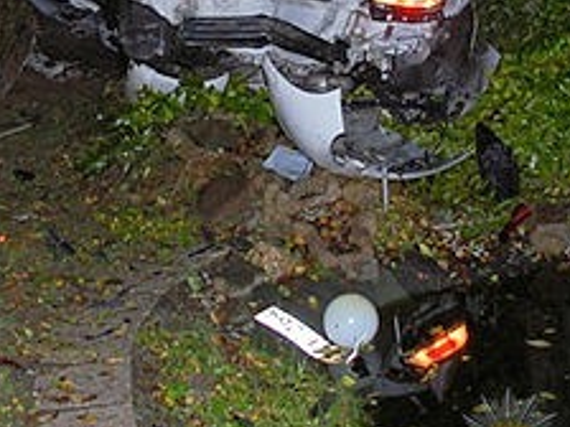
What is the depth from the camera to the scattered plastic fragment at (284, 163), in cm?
850.0
